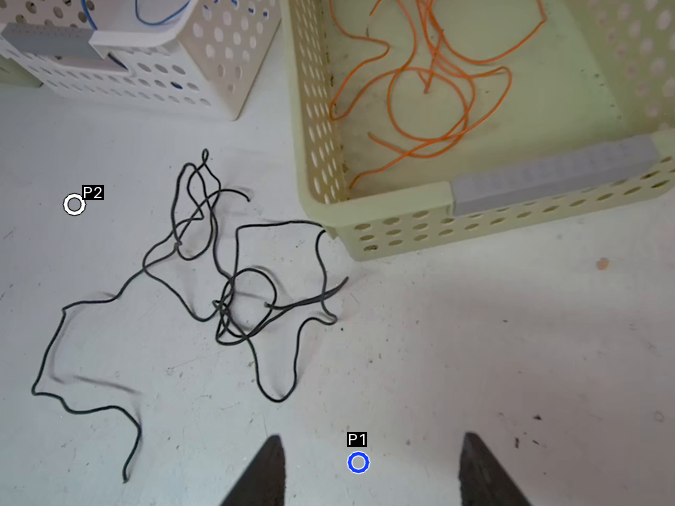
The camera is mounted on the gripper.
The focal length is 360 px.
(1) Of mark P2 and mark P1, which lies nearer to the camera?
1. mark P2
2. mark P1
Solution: 2. mark P1
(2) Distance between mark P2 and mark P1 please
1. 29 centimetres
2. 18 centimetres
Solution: 1. 29 centimetres
